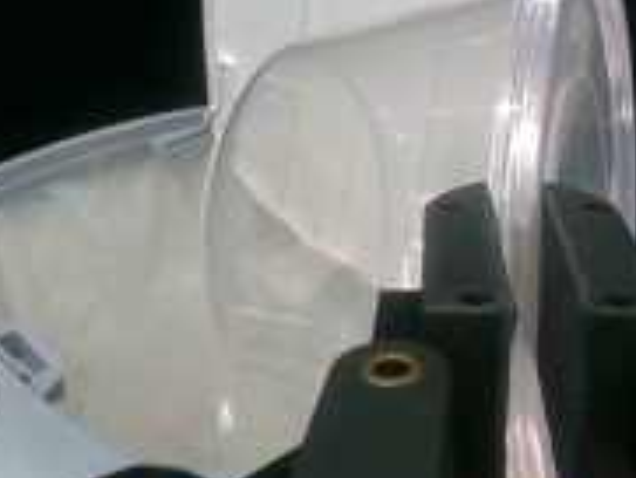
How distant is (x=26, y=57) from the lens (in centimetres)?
126.4

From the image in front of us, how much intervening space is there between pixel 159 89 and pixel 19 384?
126.3 cm

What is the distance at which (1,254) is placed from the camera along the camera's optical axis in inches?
11.90

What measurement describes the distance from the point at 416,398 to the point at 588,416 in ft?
0.071

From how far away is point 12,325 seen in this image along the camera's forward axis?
0.774 feet

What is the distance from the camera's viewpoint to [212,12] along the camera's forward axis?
1.038 ft

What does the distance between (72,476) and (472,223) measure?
0.132 meters

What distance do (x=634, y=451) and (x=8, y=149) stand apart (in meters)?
1.378

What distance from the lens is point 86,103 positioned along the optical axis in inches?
53.57

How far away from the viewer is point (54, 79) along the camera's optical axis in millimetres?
1308

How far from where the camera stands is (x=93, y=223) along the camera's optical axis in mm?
329

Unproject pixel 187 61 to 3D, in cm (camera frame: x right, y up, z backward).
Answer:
(-22.6, 32.0, -141.4)

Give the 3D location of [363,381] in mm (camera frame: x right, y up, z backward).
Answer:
(4, -13, -71)

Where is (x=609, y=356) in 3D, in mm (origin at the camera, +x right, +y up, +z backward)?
(29, -12, -74)

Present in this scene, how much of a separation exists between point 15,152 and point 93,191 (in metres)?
1.108

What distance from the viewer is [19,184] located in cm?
29.8

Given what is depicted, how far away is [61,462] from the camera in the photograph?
191 mm
